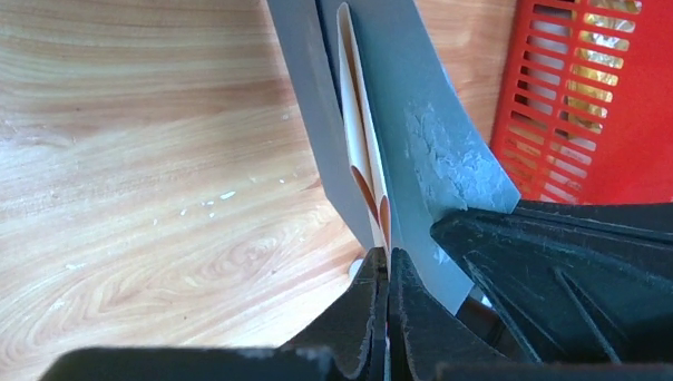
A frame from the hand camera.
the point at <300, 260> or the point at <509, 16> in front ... The point at <300, 260>
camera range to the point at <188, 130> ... 236 millimetres
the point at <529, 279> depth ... 139 millimetres
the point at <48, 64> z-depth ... 184 millimetres
